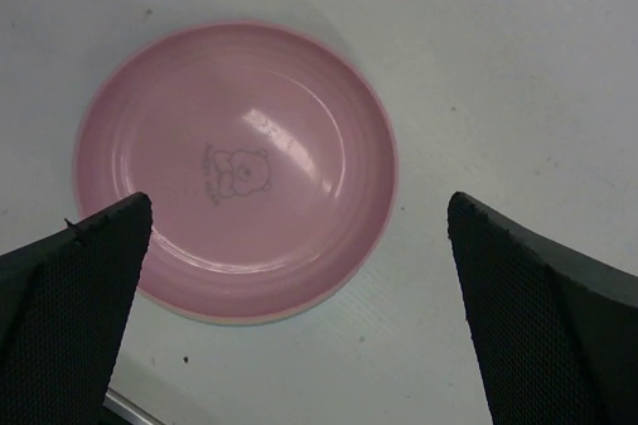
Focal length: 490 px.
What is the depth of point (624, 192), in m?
0.39
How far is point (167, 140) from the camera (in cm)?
34.0
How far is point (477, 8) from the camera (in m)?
0.35
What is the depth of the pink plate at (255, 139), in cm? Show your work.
Real size: about 20.2 cm
Edges: (146, 48), (335, 290)
Apparent size = sqrt((335 - 146)^2 + (290 - 48)^2) = 307 px
Depth = focal length * real size / apparent size = 490 * 20.2 / 307 = 32.2 cm
